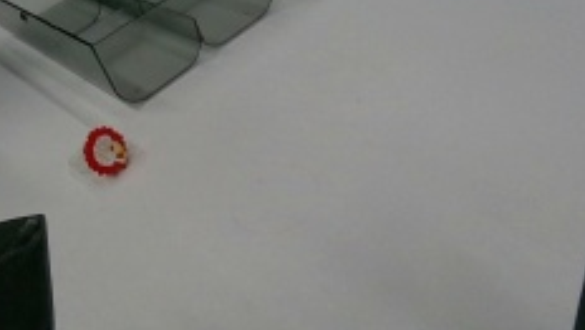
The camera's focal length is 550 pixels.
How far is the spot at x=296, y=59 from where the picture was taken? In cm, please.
Close to 30.2 cm.
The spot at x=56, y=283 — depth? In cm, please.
22.5 cm.
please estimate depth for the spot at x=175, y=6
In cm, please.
Somewhere near 29.4 cm.
